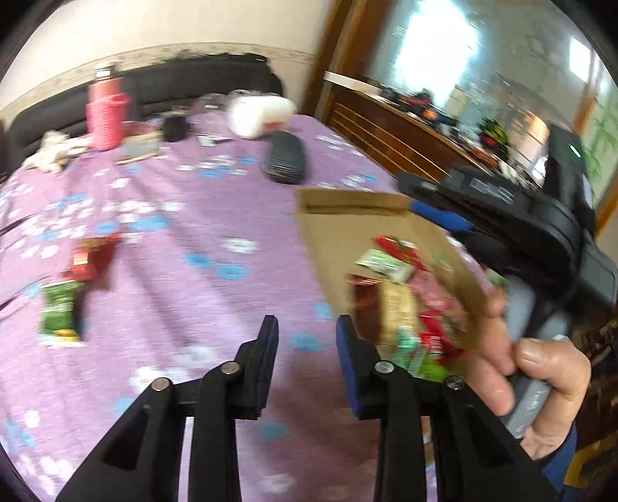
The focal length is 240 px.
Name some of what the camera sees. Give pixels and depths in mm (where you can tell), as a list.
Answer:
- pink cup [106, 116]
- red packet [91, 257]
- green packet [60, 311]
- brown cardboard box [340, 220]: 312 mm
- black ribbed case [286, 158]: 329 mm
- white tub [259, 112]: 368 mm

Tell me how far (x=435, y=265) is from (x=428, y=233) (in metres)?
0.056

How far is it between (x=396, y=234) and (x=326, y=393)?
246mm

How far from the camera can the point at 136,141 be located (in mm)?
330

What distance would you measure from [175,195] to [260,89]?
1319 millimetres

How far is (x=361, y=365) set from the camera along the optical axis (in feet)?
0.261

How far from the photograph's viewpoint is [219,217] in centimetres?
25.9

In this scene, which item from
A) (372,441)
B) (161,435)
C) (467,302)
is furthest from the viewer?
(467,302)

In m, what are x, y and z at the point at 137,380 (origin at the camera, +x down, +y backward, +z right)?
(0.093, -0.131, -0.131)

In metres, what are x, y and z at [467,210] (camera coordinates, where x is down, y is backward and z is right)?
(-0.030, -0.117, 0.096)

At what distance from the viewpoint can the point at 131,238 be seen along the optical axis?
204 millimetres

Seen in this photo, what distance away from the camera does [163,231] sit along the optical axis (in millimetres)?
221

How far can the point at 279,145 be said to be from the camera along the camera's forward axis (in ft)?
1.147

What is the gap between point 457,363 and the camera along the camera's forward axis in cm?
20.6

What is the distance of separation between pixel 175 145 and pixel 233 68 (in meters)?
1.143

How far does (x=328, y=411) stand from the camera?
157 millimetres

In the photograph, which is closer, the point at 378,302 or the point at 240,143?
the point at 378,302

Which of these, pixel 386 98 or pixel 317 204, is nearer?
pixel 317 204
